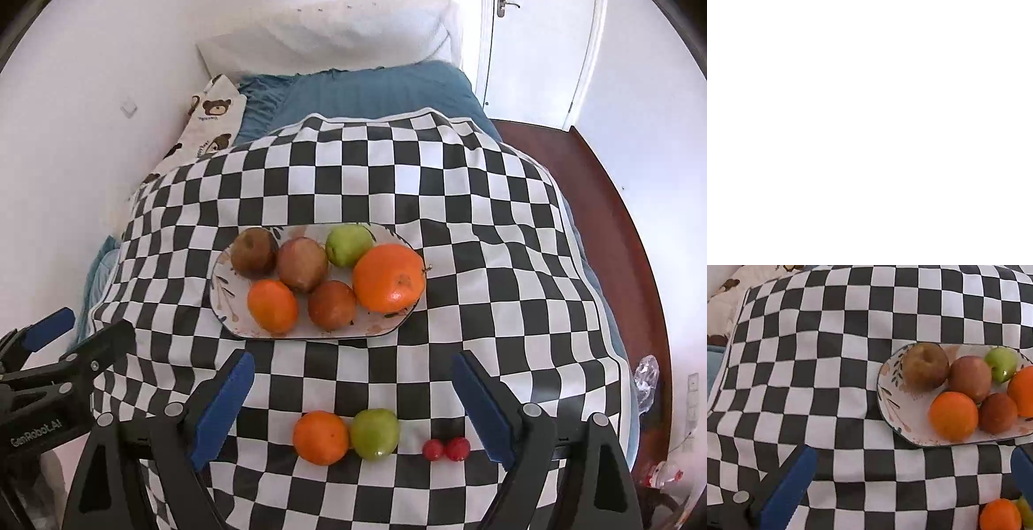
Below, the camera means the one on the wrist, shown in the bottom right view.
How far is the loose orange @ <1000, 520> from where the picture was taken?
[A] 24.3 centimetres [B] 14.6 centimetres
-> A
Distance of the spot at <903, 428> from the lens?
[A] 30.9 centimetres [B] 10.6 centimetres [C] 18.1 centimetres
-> A
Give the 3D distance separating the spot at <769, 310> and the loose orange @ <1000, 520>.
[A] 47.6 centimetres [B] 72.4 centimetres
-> A
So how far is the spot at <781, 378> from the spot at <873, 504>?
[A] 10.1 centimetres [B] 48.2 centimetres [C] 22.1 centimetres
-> C
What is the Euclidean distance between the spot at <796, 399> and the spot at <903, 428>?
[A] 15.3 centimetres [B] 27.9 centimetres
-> A
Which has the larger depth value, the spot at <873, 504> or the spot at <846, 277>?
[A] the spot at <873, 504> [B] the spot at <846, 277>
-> B
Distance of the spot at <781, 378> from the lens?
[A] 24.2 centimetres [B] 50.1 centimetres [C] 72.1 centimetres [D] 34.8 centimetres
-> D
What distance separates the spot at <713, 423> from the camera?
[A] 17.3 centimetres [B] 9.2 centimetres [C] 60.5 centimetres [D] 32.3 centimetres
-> D
